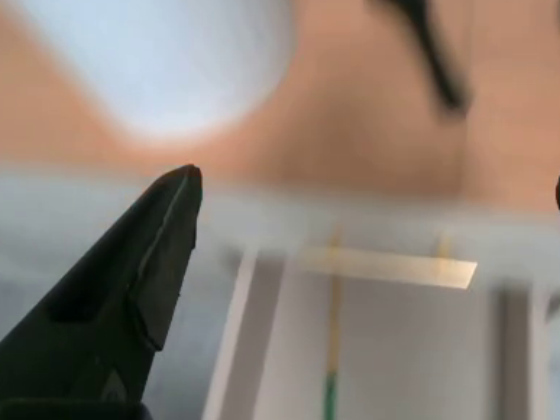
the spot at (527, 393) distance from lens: 19 in.
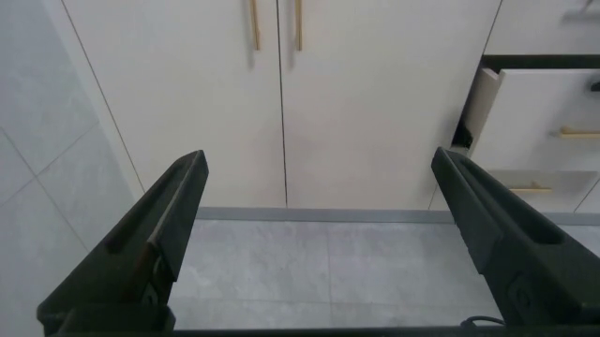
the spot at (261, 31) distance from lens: 23 in.
